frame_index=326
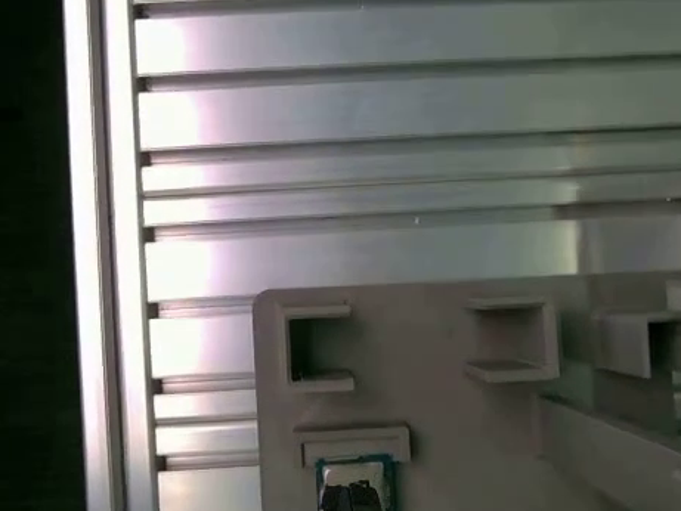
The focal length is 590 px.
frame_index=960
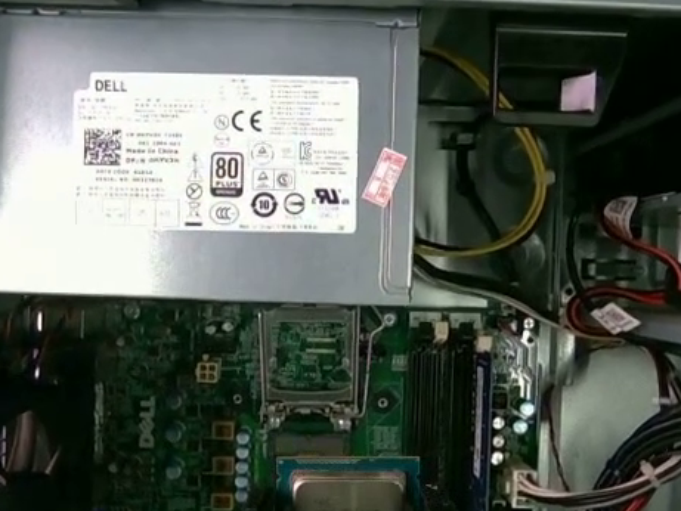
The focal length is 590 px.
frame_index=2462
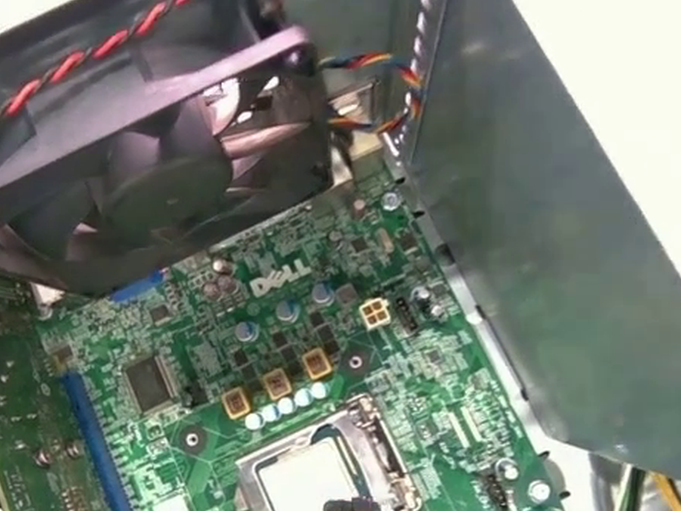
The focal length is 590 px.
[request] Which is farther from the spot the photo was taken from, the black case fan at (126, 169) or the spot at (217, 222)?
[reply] the spot at (217, 222)
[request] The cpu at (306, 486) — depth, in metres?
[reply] 0.222 meters
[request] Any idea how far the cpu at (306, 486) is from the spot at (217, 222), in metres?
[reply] 0.108 meters
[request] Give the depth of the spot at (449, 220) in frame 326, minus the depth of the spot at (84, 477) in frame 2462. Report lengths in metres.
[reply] 0.105 meters
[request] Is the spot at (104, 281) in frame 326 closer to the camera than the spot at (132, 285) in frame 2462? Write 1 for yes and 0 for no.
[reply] 0
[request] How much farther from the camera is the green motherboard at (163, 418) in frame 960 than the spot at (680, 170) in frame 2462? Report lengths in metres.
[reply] 0.186 meters
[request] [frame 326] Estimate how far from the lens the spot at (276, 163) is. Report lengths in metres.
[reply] 0.310 meters
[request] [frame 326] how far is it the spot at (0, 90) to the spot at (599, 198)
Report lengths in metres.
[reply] 1.190 meters
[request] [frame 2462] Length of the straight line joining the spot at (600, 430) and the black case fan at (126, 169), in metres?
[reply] 0.152 meters
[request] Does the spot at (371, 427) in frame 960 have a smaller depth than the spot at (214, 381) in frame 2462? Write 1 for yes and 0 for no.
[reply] 0
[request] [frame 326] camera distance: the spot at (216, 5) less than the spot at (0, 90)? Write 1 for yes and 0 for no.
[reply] 1
